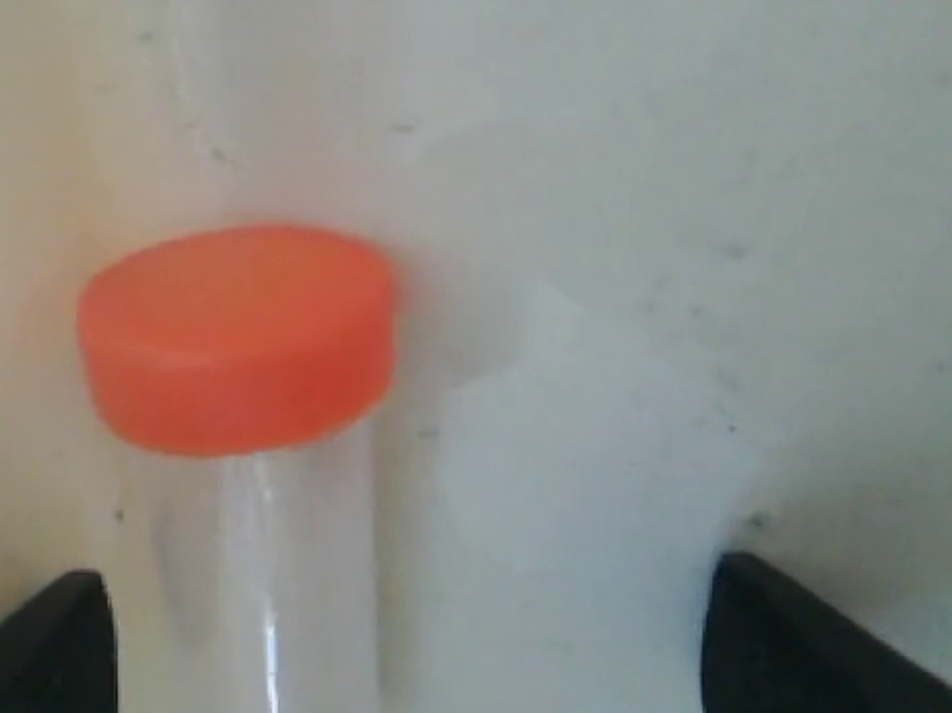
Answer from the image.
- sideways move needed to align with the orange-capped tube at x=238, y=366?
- Estimate: 1.5cm to the left.
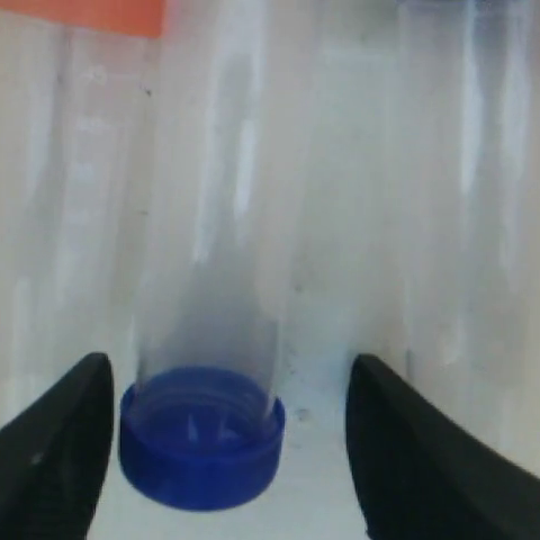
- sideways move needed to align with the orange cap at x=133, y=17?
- Estimate: 1.9cm to the left.
